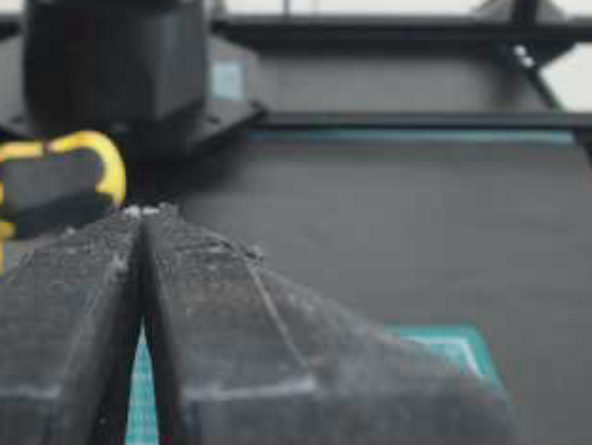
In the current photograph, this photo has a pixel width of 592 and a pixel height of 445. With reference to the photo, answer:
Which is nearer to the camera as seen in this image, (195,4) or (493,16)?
(195,4)

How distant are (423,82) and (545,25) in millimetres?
125

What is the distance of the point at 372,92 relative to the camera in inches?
34.55

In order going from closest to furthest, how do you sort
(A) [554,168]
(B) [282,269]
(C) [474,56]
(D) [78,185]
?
(D) [78,185] → (B) [282,269] → (A) [554,168] → (C) [474,56]

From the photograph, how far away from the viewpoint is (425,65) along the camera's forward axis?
3.025ft

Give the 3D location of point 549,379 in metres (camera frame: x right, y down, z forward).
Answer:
(0.125, 0.078, 0.624)

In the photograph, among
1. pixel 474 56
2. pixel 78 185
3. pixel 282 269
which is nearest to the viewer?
pixel 78 185

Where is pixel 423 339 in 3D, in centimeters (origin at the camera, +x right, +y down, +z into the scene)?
(6.6, 6.1, 64.1)

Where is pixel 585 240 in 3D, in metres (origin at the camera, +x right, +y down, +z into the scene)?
(0.169, 0.010, 0.733)

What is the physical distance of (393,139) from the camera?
0.816 meters

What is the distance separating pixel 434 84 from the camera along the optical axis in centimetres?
89.4

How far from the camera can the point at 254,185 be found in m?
0.755

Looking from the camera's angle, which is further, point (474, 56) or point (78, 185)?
point (474, 56)

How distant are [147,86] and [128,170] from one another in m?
0.054

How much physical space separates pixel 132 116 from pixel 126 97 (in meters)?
0.013

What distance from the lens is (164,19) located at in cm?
74.5

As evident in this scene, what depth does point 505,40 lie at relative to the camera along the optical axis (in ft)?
3.138

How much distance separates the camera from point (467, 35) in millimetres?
952

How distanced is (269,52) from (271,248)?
0.266 meters

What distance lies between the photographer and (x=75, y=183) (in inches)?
15.36

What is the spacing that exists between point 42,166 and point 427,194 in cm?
40.7

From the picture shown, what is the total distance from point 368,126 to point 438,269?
0.150m

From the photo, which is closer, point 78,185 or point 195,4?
point 78,185
